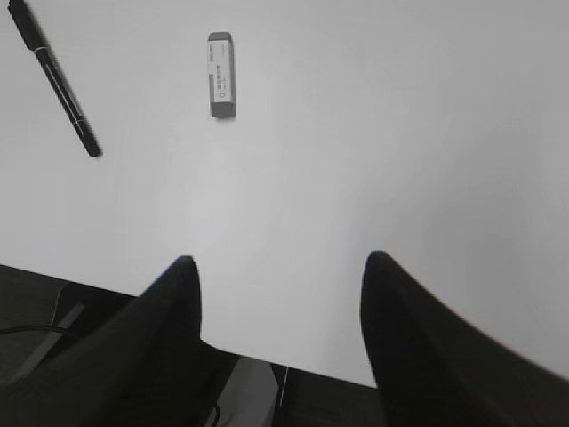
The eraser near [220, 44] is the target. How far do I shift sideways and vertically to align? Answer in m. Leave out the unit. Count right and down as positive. -0.04, -0.04
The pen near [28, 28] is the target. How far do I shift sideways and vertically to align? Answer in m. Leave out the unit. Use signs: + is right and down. -0.18, -0.05
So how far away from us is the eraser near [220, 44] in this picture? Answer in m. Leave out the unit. 0.31
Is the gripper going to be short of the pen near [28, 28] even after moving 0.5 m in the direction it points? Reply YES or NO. NO.
